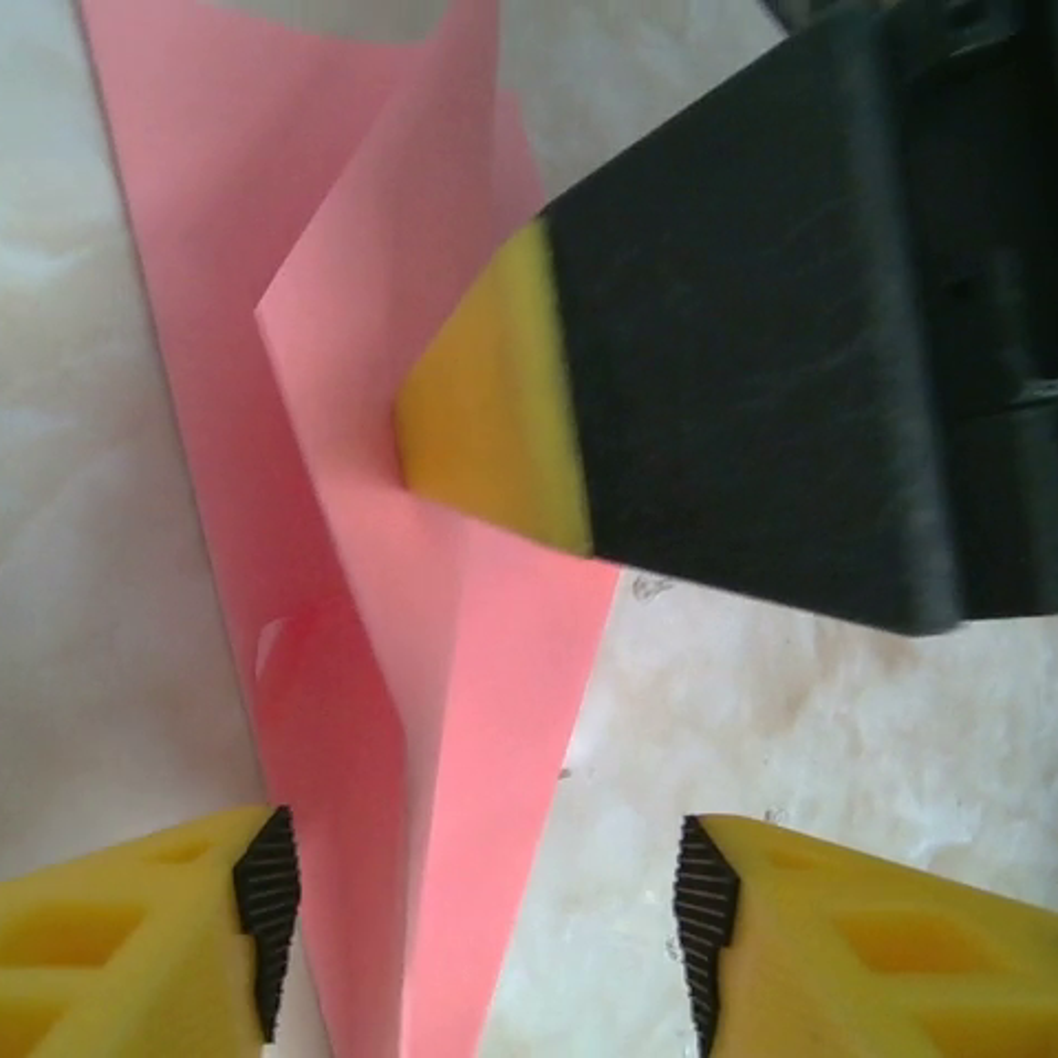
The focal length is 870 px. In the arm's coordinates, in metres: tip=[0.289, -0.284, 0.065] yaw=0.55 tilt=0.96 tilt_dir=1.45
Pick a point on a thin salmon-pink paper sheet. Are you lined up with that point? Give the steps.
Thin salmon-pink paper sheet: pixel (322, 188)
Going straight down, the gripper lands at: (259, 820)
Gap right in the picture ≈ 0.003 m
Gap up in the picture ≈ 0.110 m
Picture right, in the arm's axes = (cos(yaw), sin(yaw)) = (cos(0.55), sin(0.55)) = (0.853, 0.523)
Picture up, in the arm's axes = (-sin(yaw), cos(yaw)) = (-0.523, 0.853)
Move = gap right × picture right + gap up × picture up = 0.003 × (0.853, 0.523) + 0.110 × (-0.523, 0.853) = (-0.055, 0.095) m
New position = tip + move = (0.289, -0.284) + (-0.055, 0.095) = (0.234, -0.189) m
Distance to move = √((-0.055)² + 0.095²) = 0.110 m
Lined up (within 0.02 m)? 0.110 ≥ 0.02, so no
